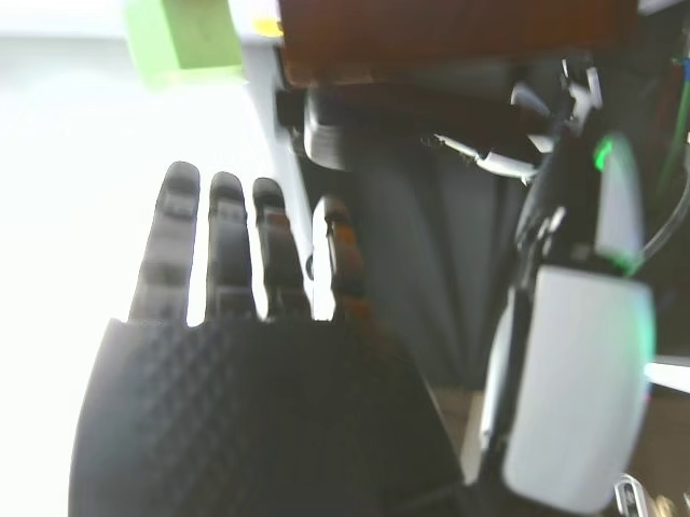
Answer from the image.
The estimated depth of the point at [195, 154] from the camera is 541mm.
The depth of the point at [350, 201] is 839mm.
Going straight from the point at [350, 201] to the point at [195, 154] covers 377mm.
